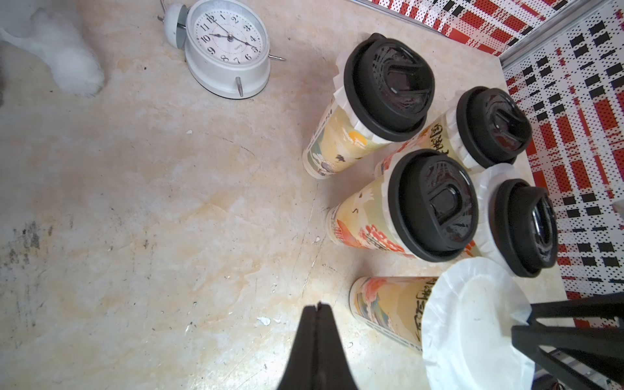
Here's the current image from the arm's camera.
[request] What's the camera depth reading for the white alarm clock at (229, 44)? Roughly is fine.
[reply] I'd estimate 0.29 m.
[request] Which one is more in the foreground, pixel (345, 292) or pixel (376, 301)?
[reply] Pixel (376, 301) is closest.
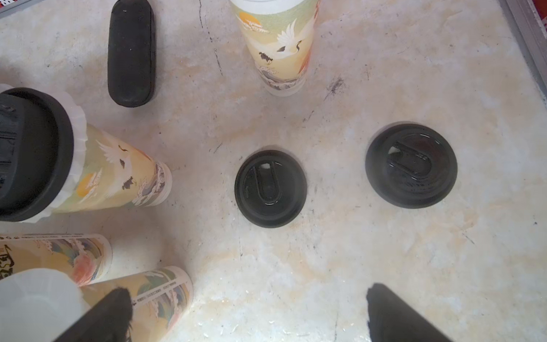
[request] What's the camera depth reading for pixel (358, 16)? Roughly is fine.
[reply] I'd estimate 0.34 m.
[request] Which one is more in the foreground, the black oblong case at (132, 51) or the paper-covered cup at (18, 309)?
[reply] The paper-covered cup is closest.
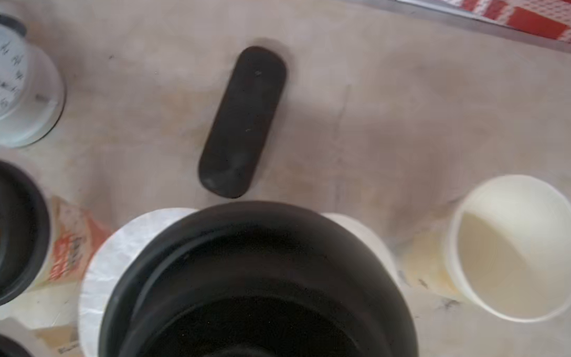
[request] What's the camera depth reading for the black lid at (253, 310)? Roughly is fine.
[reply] I'd estimate 0.08 m.
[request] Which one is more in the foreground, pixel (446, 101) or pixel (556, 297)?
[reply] Pixel (556, 297) is closest.
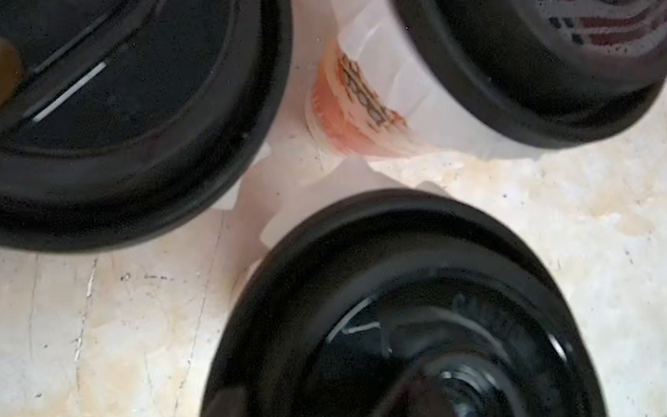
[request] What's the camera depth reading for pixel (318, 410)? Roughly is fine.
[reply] I'd estimate 0.10 m.
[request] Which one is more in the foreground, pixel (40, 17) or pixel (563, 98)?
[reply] Pixel (40, 17) is closest.
